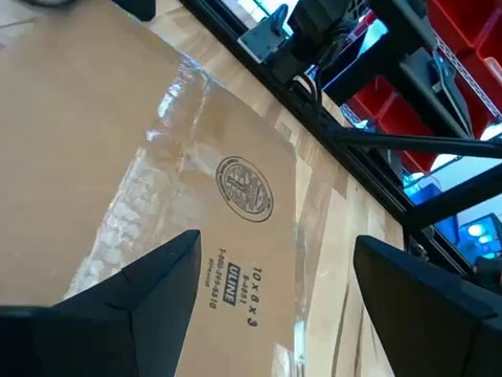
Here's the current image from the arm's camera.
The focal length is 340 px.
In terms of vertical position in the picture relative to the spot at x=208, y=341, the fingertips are further up.
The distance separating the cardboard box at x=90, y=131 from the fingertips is 5.1 in.
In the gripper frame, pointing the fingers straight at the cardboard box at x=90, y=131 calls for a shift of 3.7 in left and 0.9 in up.
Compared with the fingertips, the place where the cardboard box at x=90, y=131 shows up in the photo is higher.
